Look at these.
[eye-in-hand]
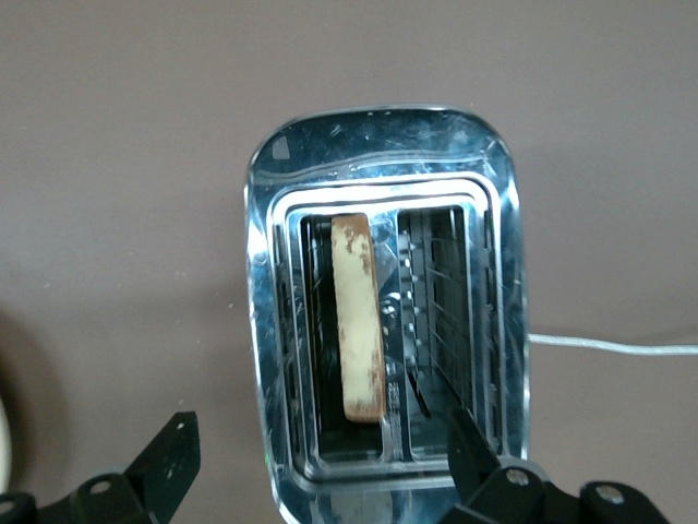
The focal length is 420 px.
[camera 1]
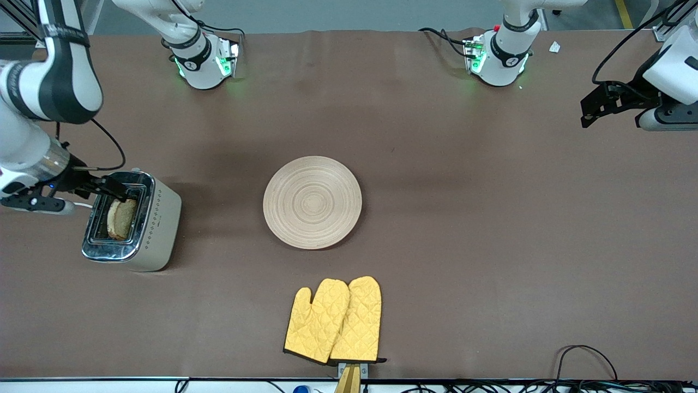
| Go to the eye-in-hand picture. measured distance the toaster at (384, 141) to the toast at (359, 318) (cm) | 9.2 |
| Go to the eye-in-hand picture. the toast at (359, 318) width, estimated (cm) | 2.0 |
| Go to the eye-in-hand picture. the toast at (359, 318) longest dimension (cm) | 10.4 |
